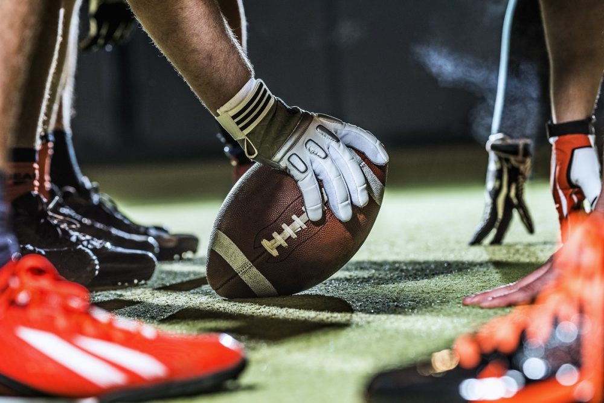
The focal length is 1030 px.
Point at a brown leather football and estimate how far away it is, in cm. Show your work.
Pixel: (282, 236)
Edge pixels: (206, 265), (380, 202)
Span in the image = √((380 − 206)² + (265 − 202)²) = 185 px
Actual span ≈ 21.0 cm
Depth = focal length × actual span / span in the image = 1030 × 21.0 / 185 = 116.9 cm
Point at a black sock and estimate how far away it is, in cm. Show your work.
Pixel: (65, 162)
Edge pixels: (59, 130), (70, 186)
Span in the image = √((70 − 59)² + (186 − 130)²) = 57 px
Actual span ≈ 9.0 cm
Depth = focal length × actual span / span in the image = 1030 × 9.0 / 57 = 162.6 cm
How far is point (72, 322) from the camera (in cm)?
87.2
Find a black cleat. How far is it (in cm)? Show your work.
Pixel: (70, 240)
Edge pixels: (14, 212), (145, 280)
Span in the image = √((145 − 14)² + (280 − 212)²) = 148 px
Actual span ≈ 19.1 cm
Depth = focal length × actual span / span in the image = 1030 × 19.1 / 148 = 132.9 cm
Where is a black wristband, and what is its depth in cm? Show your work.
Pixel: (571, 127)
Edge pixels: (547, 130), (593, 124)
Span in the image = √((593 − 547)² + (130 − 124)²) = 46 px
Actual span ≈ 6.0 cm
Depth = focal length × actual span / span in the image = 1030 × 6.0 / 46 = 134.3 cm
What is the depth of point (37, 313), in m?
0.877
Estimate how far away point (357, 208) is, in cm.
115.6
